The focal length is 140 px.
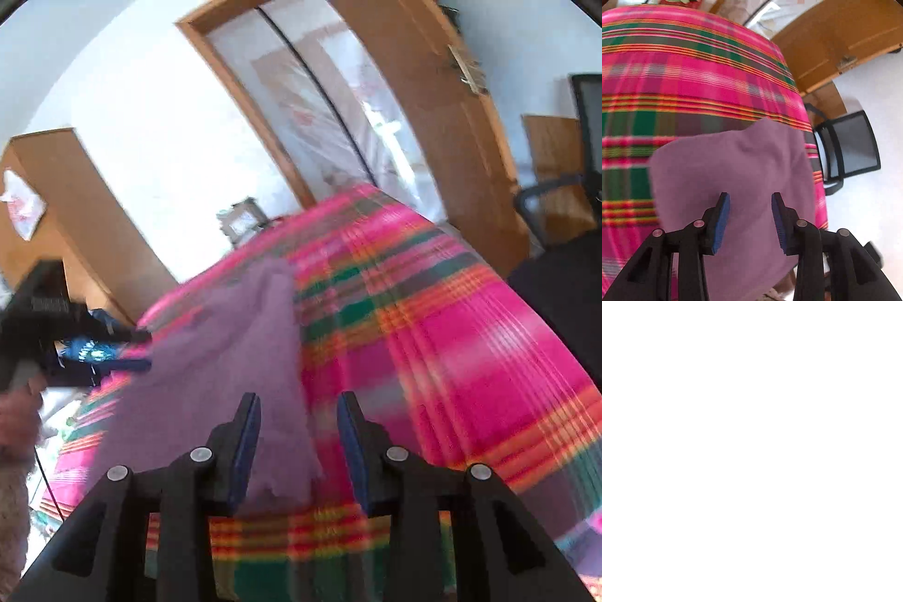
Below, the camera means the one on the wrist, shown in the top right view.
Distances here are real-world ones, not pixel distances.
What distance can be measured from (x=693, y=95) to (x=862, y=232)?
4.177 ft

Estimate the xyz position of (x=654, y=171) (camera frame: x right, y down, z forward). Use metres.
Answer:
(-0.111, 0.023, 0.131)

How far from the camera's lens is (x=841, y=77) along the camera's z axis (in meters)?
0.83

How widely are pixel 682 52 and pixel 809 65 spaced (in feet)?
3.06

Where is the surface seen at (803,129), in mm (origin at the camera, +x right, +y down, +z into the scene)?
(144, -61, 383)

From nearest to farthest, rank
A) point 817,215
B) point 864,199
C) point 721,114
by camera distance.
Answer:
point 721,114
point 817,215
point 864,199

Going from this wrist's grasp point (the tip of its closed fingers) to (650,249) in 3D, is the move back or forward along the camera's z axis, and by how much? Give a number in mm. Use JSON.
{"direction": "back", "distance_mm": 83}

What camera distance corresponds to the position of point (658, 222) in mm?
124

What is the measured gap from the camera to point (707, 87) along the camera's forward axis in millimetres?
225

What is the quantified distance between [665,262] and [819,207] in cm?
37.8

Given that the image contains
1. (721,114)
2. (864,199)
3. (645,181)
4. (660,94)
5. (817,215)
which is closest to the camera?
(645,181)

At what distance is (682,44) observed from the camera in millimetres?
214

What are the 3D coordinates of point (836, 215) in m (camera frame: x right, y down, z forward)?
(0.677, 0.513, 0.911)

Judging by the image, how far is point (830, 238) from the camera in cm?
6.3

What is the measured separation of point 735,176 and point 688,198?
2.44 inches

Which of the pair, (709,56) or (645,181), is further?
(709,56)

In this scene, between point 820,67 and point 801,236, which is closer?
point 801,236

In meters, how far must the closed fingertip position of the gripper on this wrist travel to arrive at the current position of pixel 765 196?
0.06

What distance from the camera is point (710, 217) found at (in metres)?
0.08

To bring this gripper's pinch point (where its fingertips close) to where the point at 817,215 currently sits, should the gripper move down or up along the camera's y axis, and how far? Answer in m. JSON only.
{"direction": "down", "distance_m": 0.129}

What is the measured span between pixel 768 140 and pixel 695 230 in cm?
16.1

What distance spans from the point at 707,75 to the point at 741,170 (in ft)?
0.62

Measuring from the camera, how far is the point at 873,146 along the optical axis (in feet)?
2.18

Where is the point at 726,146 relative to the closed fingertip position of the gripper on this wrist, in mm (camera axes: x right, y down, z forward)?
(-31, -45, 41)

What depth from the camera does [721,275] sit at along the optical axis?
4.79 inches

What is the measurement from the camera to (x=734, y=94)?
0.26 metres
